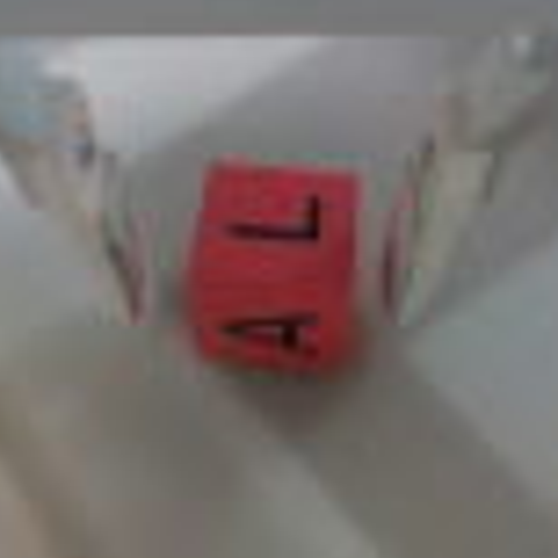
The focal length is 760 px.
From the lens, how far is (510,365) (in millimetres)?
190

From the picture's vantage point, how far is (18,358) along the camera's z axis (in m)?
0.188

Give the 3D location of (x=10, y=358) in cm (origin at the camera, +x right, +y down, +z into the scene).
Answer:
(-6.6, 2.0, 18.8)

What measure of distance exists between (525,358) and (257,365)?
0.067 meters

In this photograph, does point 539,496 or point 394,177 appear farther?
point 394,177

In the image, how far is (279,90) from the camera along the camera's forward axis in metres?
0.233

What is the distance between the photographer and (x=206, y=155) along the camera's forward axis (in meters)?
0.219

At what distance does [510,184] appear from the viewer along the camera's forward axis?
0.713ft

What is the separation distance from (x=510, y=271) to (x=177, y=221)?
9.1 centimetres

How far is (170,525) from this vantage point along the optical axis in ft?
0.557

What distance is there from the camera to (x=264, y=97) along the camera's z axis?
23.1 centimetres

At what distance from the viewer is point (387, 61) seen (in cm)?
24.0

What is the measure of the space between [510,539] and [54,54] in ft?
0.612

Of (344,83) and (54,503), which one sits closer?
(54,503)

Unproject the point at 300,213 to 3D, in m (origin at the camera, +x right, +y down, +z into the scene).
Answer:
(0.005, -0.016, 0.185)

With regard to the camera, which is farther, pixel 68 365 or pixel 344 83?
pixel 344 83

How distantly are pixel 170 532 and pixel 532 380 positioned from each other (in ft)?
0.308

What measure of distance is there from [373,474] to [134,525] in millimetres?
55

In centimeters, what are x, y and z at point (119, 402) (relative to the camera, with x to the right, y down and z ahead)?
(-3.8, 3.0, 18.3)

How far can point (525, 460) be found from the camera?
179 millimetres

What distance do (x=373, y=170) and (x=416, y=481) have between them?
8.9 cm
